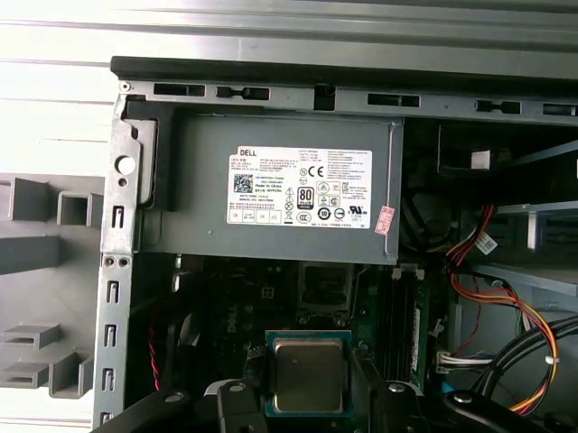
The physical width of the power supply at (x=281, y=193) comes out to 78 millimetres.
The range from the camera to the power supply at (x=281, y=193) is 195 millimetres.
In the real world, the longest dimension of the power supply at (x=281, y=193) is about 123 millimetres.
Checking the cpu at (x=309, y=372) against the socket at (x=327, y=287), the one with less depth is the cpu.
The distance from the cpu at (x=309, y=372) to the power supply at (x=281, y=193) is 91 millimetres.
